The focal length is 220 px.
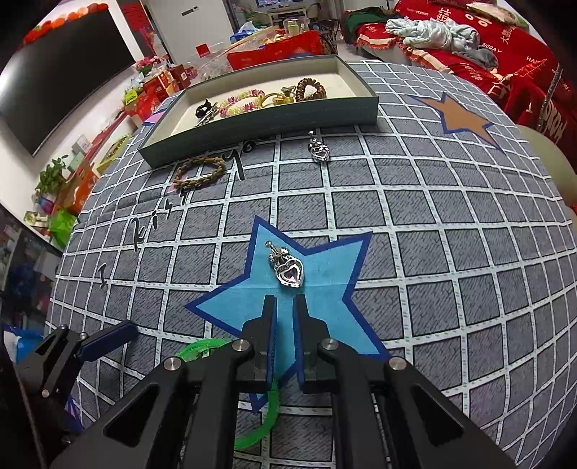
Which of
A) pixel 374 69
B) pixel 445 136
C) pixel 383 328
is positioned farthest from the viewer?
pixel 374 69

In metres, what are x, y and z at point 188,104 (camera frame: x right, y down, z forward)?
(-0.180, -0.274, 0.334)

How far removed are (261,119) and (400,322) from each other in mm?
218

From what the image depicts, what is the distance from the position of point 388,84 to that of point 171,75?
2.800m

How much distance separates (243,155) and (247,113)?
1.79 inches

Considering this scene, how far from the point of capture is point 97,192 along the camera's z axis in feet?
0.903

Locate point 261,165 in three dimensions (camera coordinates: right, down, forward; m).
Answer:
(-0.020, -0.077, 0.201)

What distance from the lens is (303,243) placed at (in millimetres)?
154

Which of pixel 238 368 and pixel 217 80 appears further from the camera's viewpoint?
pixel 217 80

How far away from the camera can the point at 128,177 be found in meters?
0.262

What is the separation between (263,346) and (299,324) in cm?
2.2

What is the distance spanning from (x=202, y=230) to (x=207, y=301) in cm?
6.2

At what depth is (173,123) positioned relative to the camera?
295mm

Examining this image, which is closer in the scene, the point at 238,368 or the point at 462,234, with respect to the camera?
the point at 238,368

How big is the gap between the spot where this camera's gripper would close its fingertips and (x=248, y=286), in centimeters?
3.2

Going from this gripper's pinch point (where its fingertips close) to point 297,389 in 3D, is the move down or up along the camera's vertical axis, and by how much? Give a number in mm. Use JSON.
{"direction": "down", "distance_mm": 47}

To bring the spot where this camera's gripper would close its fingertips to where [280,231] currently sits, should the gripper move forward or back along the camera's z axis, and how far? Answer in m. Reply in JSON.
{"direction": "forward", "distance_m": 0.033}

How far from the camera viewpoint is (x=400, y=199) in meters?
0.155

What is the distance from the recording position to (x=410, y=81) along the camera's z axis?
0.258 meters

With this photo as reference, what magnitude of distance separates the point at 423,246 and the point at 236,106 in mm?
301

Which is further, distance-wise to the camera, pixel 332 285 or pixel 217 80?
pixel 217 80

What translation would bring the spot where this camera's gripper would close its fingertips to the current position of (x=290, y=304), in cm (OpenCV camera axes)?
(0.4, 0.0, 0.7)

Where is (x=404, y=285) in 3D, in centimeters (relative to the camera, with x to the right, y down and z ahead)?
(7.8, 2.5, 12.6)

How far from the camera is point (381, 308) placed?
12.3cm

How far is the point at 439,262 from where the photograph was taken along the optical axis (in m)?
0.126

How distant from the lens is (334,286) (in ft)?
0.445

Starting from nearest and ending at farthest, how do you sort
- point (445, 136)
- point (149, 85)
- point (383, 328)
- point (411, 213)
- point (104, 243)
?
point (383, 328), point (411, 213), point (445, 136), point (104, 243), point (149, 85)
